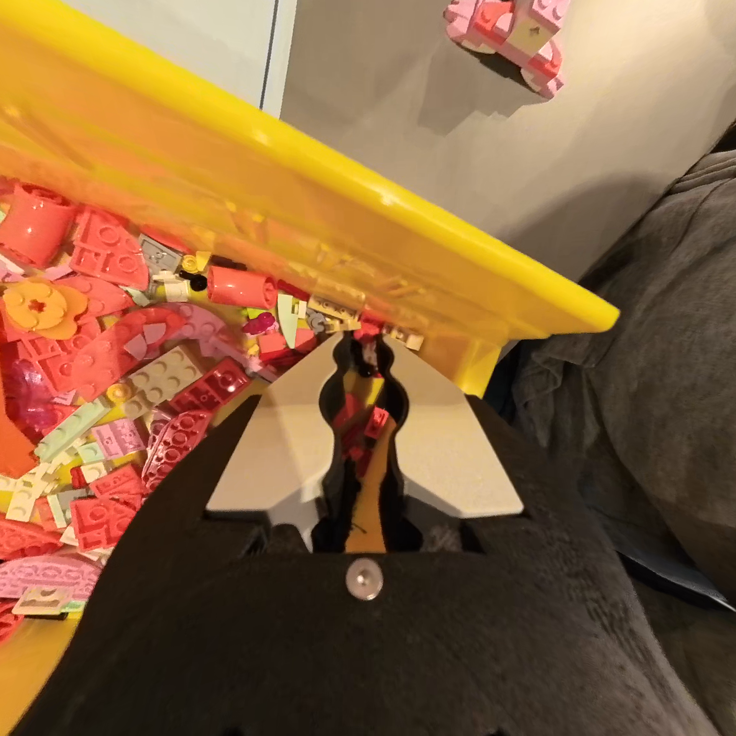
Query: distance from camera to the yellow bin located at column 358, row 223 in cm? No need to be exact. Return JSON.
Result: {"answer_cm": 6}
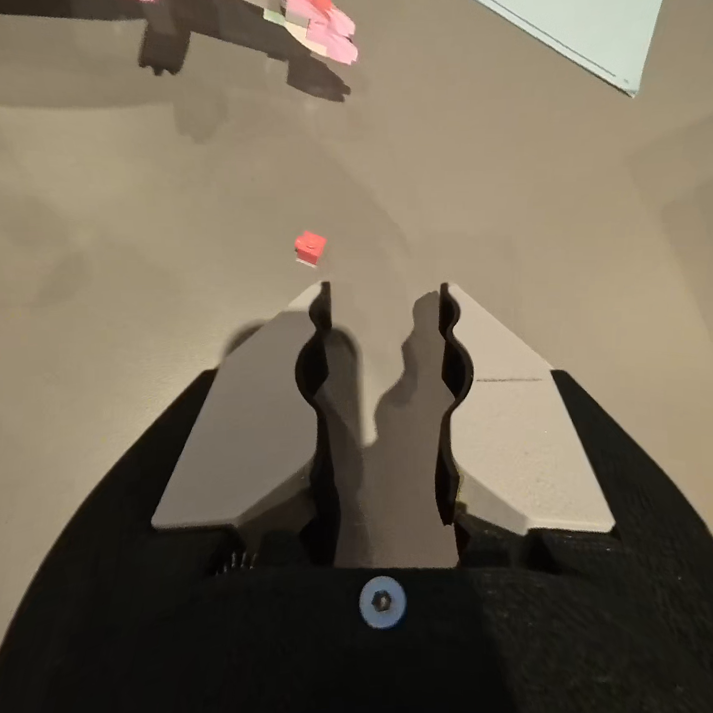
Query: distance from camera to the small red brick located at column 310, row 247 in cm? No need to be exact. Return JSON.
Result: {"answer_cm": 15}
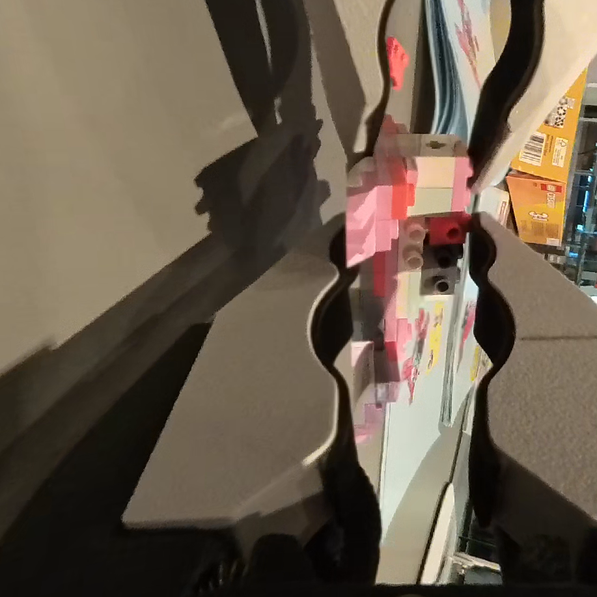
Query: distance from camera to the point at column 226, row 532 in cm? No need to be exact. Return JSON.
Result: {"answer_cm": 7}
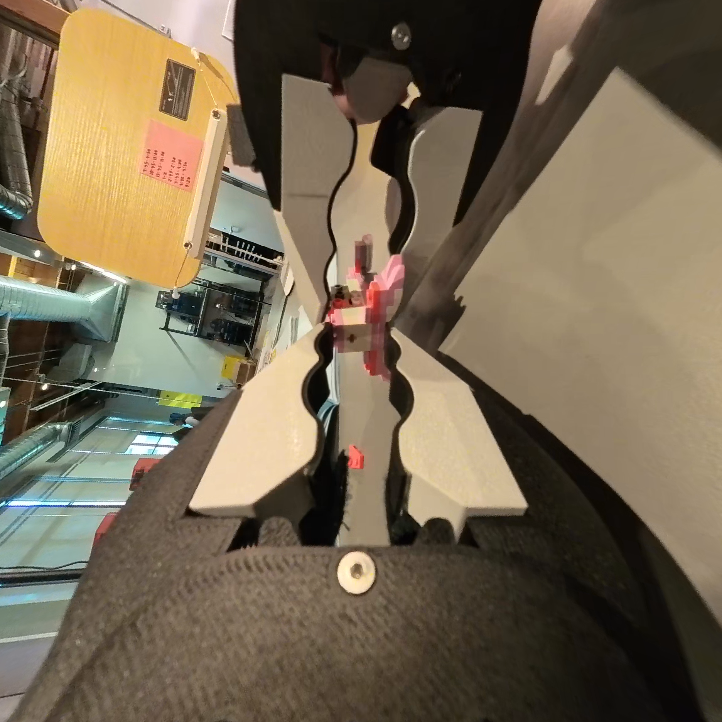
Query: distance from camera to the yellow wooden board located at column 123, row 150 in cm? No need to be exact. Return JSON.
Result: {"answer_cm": 46}
